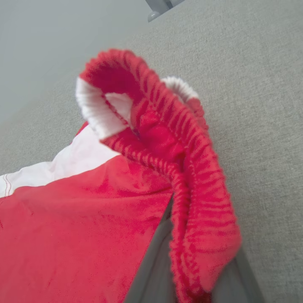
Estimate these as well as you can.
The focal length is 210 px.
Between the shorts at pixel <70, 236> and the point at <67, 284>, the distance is 0.034 meters.
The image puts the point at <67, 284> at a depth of 0.169 meters.
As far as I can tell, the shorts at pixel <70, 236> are 0.184 meters from the camera.
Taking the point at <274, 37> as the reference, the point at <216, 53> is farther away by 0.031 meters.
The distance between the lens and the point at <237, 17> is 0.190 meters.
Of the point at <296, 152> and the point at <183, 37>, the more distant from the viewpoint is the point at <183, 37>.
